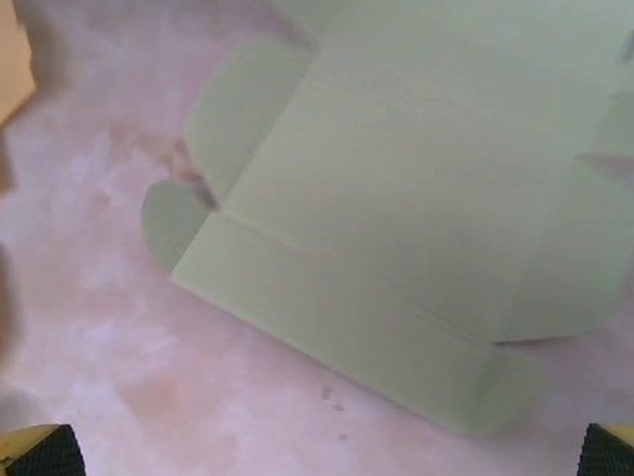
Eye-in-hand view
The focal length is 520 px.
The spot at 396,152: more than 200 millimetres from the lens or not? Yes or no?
Yes.
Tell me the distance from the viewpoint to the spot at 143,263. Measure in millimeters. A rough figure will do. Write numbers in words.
Two hundred forty-eight millimetres.
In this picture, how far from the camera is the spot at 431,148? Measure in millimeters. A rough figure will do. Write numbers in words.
Two hundred fifty-three millimetres.
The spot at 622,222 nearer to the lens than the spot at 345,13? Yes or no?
Yes.
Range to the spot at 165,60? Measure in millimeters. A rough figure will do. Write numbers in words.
Two hundred eighty-six millimetres.
